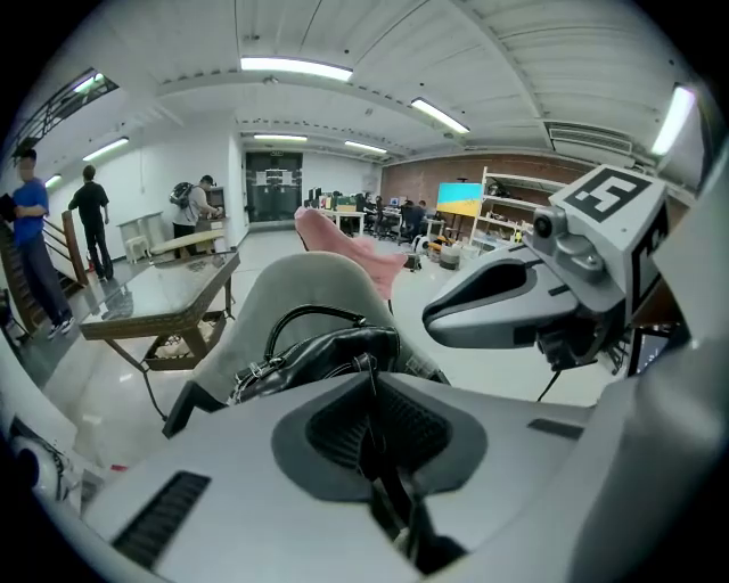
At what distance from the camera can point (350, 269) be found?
15.93 inches

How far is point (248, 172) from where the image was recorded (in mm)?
4091

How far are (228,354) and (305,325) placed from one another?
0.635 feet

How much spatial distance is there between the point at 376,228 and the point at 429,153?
281.8cm

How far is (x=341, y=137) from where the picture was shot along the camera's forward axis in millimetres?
3659

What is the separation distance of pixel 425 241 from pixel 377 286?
2.814 metres

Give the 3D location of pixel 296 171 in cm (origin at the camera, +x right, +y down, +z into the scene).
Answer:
(-225.2, -386.2, 470.4)

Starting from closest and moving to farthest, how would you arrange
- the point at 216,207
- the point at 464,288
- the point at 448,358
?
1. the point at 464,288
2. the point at 448,358
3. the point at 216,207

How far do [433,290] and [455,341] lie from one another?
2218 millimetres

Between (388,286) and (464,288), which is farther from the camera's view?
(388,286)

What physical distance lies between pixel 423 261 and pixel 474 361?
2279 mm

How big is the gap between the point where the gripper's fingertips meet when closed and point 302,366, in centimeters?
10.3

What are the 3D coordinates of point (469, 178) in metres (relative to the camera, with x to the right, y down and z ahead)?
(2.523, -2.734, 3.377)

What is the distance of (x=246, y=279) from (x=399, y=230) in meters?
3.787

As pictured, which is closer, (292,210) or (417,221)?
(417,221)

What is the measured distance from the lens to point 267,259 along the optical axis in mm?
2880

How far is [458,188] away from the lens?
3.373 m

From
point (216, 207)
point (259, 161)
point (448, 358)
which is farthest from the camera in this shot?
point (259, 161)

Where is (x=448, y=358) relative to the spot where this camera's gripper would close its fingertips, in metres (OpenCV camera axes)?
(0.664, 0.506, 1.169)

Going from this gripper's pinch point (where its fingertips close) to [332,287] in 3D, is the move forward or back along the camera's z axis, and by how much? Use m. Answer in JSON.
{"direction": "forward", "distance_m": 0.301}

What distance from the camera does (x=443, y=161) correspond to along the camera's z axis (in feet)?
12.563

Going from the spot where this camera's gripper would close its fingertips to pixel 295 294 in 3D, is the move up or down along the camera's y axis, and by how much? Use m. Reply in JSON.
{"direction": "up", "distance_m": 0.043}

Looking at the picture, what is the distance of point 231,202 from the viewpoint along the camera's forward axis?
2.782 m

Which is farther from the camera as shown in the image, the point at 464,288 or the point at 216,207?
the point at 216,207

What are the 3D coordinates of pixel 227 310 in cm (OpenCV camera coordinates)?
(-81.3, 11.8, 84.3)

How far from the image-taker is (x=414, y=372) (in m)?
0.331

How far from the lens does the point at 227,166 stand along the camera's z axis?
2.292 m
